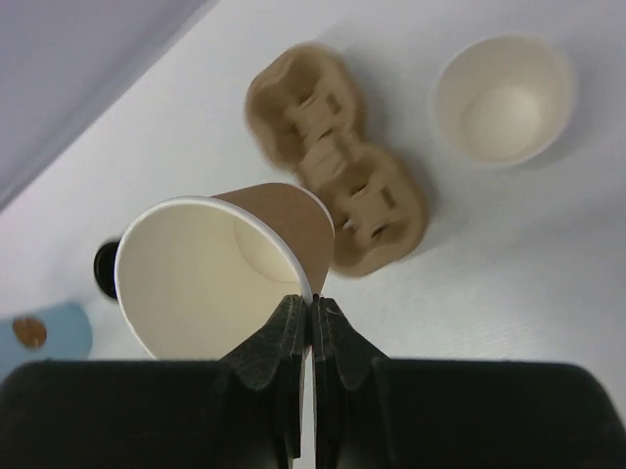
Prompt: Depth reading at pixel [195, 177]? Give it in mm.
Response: 500 mm

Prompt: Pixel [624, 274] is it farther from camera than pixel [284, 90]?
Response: no

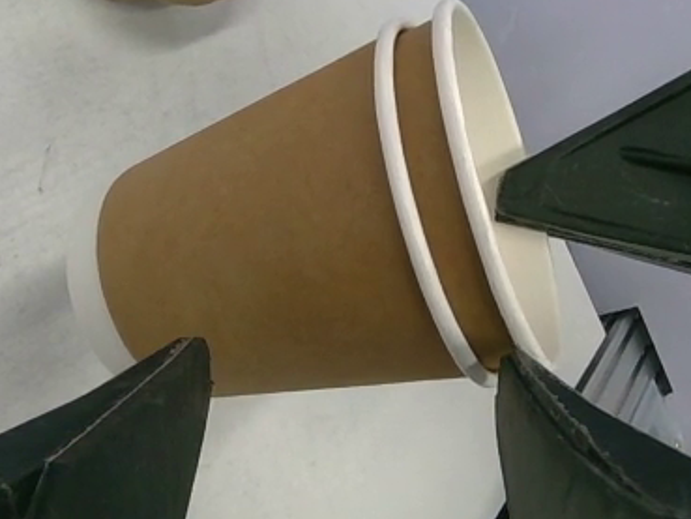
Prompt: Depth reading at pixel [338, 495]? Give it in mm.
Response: 369 mm

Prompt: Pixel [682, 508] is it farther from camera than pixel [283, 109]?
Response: no

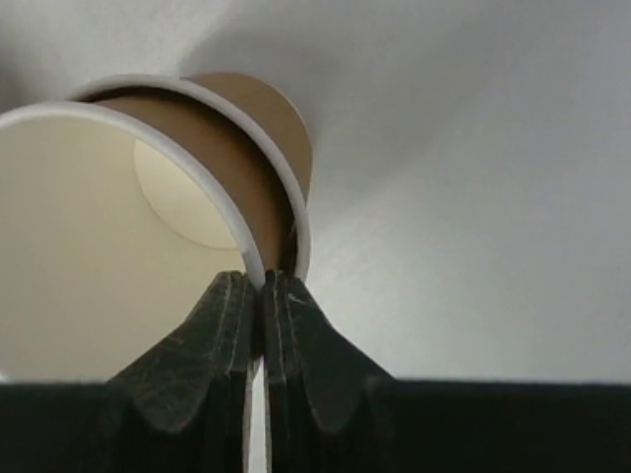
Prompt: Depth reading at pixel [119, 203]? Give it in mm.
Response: 199 mm

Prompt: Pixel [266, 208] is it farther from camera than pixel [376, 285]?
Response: no

